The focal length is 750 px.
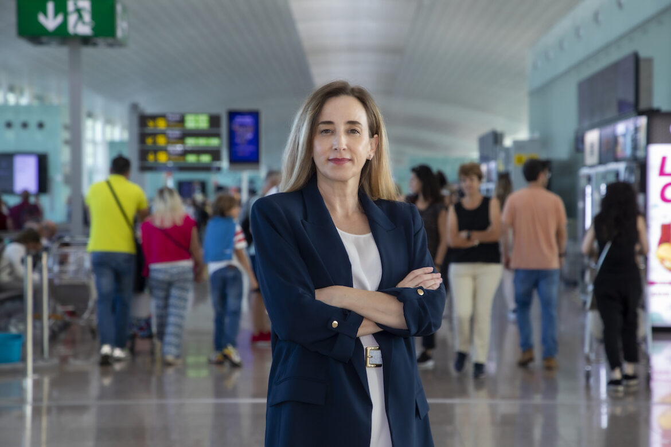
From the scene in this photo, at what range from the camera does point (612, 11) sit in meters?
12.8

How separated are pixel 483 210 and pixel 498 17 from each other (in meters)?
18.3

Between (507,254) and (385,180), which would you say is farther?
(507,254)

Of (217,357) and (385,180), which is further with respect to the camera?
(217,357)

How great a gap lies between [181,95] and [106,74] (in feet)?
26.9

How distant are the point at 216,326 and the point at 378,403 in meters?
5.41

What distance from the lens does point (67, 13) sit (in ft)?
29.9

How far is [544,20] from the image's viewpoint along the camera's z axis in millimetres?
21875

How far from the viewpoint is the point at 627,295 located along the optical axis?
19.1 ft

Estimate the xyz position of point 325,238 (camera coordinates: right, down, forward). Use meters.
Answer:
(-0.03, 0.04, 2.05)

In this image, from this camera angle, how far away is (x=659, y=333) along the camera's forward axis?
6871mm

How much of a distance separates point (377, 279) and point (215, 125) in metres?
14.1

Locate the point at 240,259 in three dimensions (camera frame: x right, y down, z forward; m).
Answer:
(-0.92, 0.34, 7.21)

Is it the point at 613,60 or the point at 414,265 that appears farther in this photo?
the point at 613,60

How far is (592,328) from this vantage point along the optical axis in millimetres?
6293

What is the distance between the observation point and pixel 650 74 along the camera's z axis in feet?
30.6

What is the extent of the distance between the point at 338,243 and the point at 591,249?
4960 millimetres

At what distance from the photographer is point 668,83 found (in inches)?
394

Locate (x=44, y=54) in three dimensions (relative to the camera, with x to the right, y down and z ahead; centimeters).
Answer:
(-964, -559, 2483)

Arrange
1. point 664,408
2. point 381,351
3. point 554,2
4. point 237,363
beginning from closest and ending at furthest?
point 381,351, point 664,408, point 237,363, point 554,2

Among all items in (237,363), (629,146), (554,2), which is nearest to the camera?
(237,363)

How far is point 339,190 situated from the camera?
218cm

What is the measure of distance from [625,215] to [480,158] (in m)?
16.7
